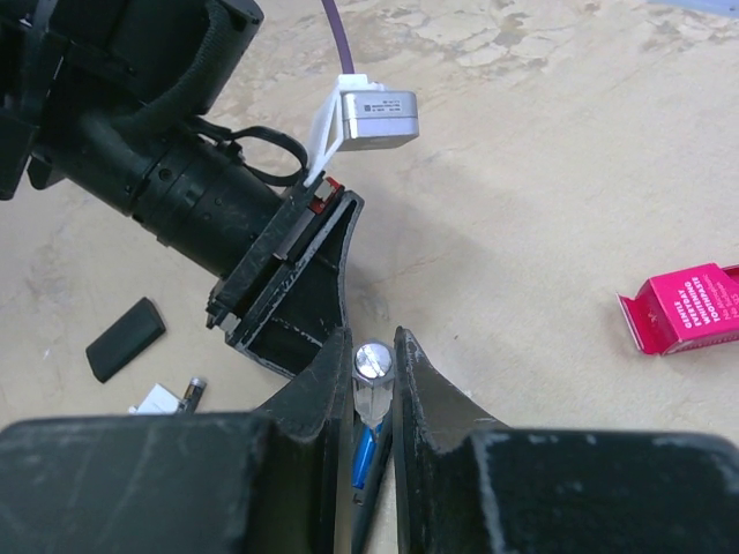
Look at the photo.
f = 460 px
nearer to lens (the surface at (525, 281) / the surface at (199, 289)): The surface at (525, 281).
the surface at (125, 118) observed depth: 19.5 cm.
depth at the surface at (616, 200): 30.4 cm.
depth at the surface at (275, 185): 24.5 cm.
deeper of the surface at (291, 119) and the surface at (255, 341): The surface at (291, 119).
